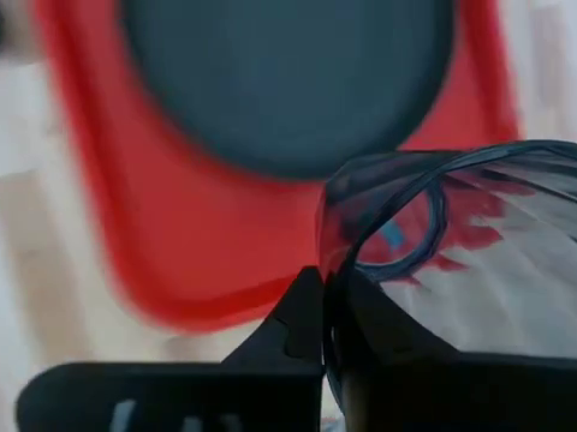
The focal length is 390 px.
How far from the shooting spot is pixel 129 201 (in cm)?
29.3

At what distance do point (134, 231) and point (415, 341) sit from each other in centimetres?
26.8

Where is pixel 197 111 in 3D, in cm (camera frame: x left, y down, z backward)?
(6.6, -7.6, -28.3)

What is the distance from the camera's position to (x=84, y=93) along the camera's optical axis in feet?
0.908

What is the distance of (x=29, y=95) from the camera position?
27.5 cm

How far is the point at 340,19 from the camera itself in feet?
1.010

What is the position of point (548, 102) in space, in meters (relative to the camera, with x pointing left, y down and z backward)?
(-0.239, -0.104, -0.361)

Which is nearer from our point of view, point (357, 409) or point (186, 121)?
point (357, 409)

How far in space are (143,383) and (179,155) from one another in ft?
0.917

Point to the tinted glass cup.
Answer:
(493, 263)

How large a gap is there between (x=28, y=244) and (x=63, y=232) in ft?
0.084

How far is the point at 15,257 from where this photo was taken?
281 mm

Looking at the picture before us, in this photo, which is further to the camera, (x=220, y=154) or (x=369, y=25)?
(x=369, y=25)

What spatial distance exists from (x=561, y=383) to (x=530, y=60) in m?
0.404

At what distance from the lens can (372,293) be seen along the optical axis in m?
0.086

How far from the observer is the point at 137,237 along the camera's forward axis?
11.64 inches

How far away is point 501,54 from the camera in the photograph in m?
0.329
